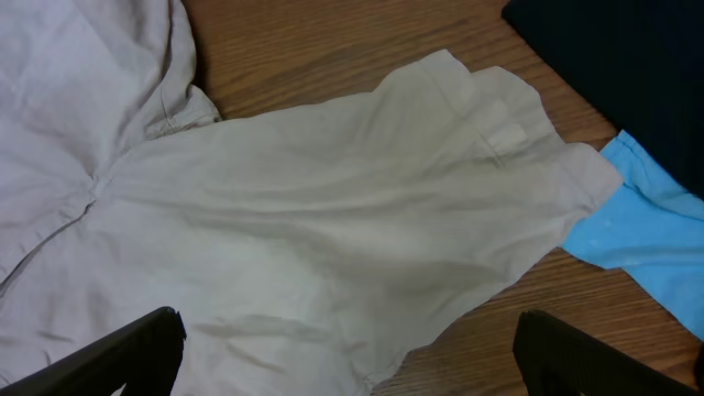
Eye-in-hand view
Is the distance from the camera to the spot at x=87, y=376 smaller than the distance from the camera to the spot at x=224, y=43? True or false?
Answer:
true
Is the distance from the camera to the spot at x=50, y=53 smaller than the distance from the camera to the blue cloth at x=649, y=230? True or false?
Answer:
false
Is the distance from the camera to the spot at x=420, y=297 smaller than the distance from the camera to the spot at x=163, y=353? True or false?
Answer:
false
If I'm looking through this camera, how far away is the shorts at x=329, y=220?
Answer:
about 285 mm
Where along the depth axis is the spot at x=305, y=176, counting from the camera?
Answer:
about 294 mm
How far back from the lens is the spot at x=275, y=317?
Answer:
about 277 mm
